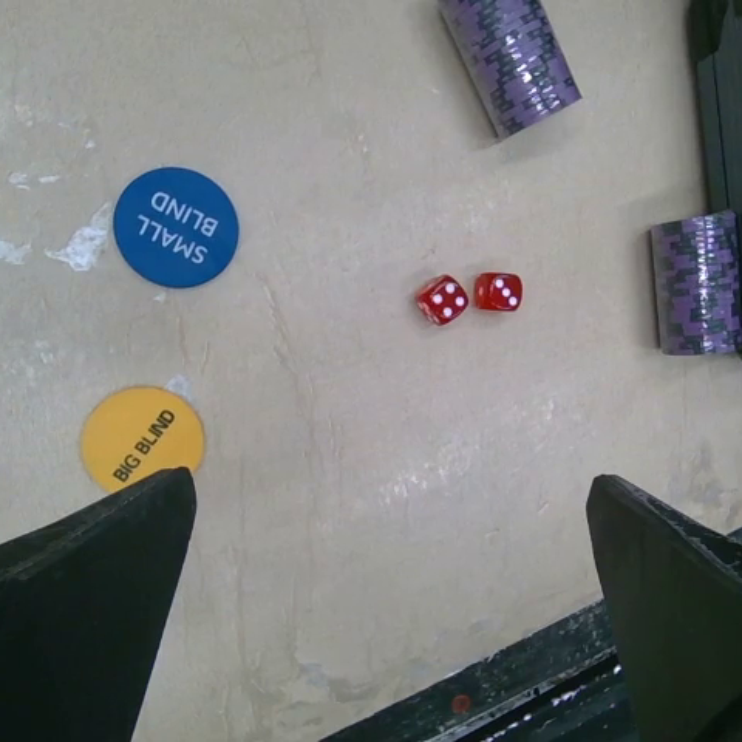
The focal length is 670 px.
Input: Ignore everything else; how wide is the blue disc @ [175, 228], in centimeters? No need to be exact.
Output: The blue disc @ [175, 228]: about 5 centimeters.
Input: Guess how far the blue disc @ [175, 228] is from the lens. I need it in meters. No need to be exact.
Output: It's 0.27 meters away.
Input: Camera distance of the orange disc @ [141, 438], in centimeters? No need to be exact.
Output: About 28 centimeters from the camera.
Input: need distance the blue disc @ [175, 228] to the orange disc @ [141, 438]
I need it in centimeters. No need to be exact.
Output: Looks like 9 centimeters.
